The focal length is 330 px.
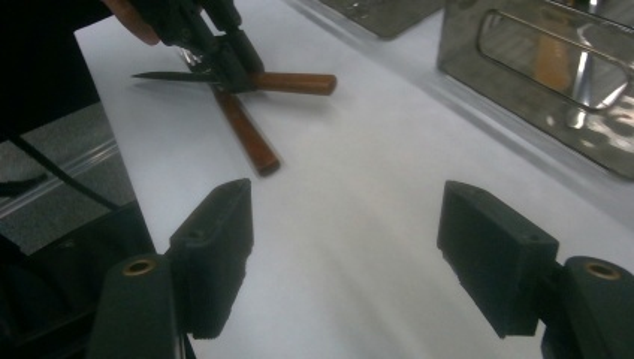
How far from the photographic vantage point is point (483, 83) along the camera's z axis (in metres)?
0.224

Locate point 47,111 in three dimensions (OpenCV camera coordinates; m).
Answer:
(-0.956, -0.243, 1.143)

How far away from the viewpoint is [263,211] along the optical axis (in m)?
0.209

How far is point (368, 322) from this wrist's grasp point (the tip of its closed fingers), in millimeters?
84

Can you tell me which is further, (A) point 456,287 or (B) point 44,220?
(B) point 44,220

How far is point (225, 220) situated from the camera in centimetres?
7.7

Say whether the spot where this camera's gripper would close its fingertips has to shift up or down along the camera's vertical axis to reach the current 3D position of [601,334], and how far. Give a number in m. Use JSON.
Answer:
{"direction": "down", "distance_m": 0.017}

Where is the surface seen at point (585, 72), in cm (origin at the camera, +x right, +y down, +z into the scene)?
(13.8, -5.5, 16.6)

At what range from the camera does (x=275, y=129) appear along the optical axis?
24.8 centimetres

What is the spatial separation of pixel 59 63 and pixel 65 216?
0.499 m

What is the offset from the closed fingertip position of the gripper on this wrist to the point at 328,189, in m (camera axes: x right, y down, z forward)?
(-0.001, 0.000, 0.098)

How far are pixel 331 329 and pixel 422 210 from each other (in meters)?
0.085

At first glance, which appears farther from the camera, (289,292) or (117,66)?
(117,66)

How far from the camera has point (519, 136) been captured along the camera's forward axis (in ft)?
0.690

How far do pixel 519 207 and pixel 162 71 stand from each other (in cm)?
32.0

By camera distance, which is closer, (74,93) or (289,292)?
(289,292)

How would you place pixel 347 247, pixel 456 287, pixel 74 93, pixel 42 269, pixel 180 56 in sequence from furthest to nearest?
pixel 74 93 → pixel 180 56 → pixel 42 269 → pixel 347 247 → pixel 456 287

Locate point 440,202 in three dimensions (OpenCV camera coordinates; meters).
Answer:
(0.074, 0.014, 0.193)

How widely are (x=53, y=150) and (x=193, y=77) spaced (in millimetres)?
1302

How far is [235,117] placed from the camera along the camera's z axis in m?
0.250

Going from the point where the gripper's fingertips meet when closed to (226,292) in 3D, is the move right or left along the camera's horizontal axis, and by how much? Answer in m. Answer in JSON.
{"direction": "left", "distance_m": 0.030}

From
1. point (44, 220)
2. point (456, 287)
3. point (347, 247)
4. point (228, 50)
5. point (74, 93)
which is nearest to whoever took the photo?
point (456, 287)

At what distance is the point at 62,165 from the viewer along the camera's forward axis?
1.182 m

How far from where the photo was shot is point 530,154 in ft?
0.663

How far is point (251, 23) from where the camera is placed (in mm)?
341

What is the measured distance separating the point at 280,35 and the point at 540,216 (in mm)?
268

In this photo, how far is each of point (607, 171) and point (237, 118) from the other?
0.792ft
